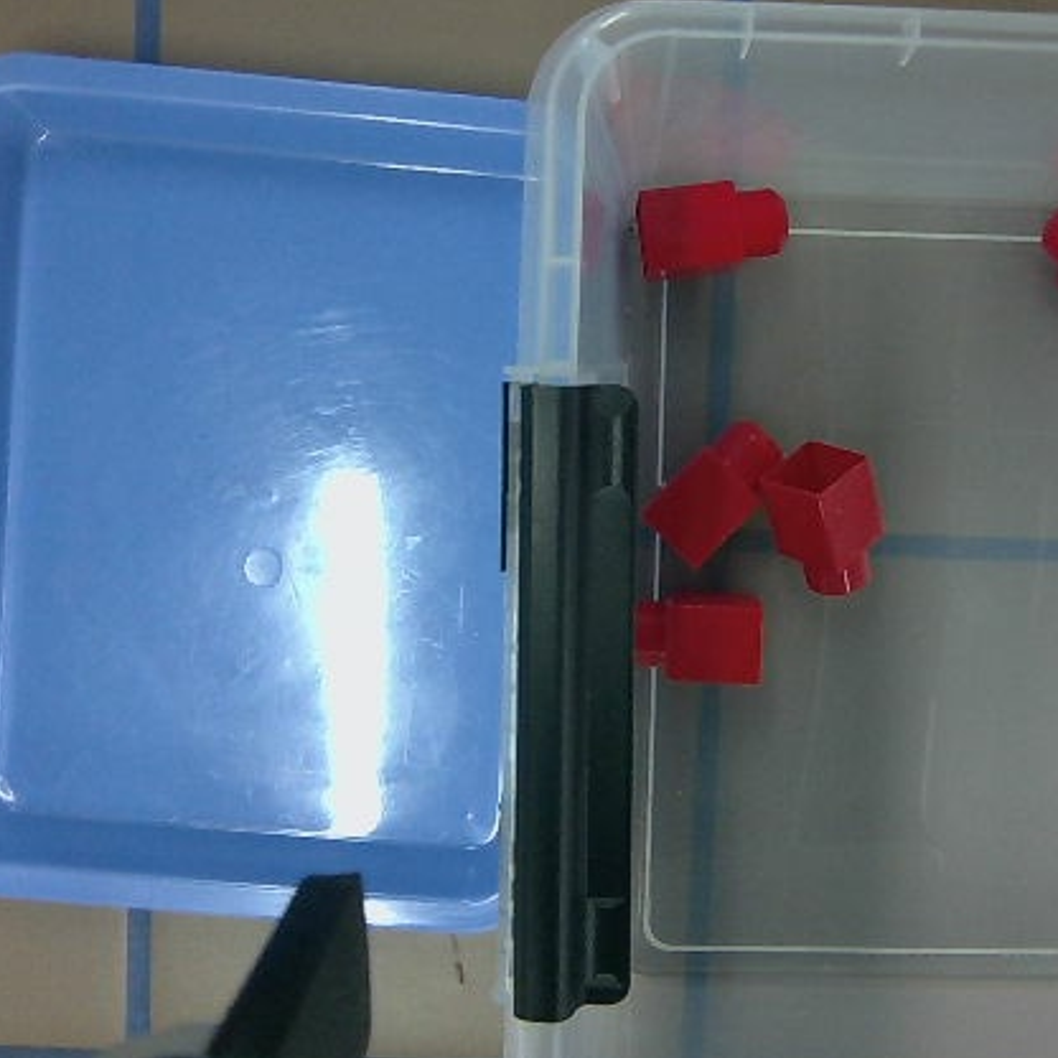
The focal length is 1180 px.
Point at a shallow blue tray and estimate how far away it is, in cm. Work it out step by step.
Position in the image: (222, 298)
Edge pixels: (193, 908), (232, 75)
Apparent span = √((232 - 193)² + (908 - 75)²) = 834 px
Real span ≈ 33.3 cm
Distance = focal length · real span / apparent span = 1180 · 33.3 / 834 = 47.1 cm
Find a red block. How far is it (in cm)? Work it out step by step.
Position in the image: (703, 637)
Edge pixels: (698, 593), (698, 682)
Apparent span = 682 - 593 = 89 px
Real span ≈ 3.4 cm
Distance = focal length · real span / apparent span = 1180 · 3.4 / 89 = 45.1 cm
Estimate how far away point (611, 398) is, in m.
0.317
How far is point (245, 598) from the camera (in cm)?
49.3
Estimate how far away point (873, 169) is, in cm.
44.4
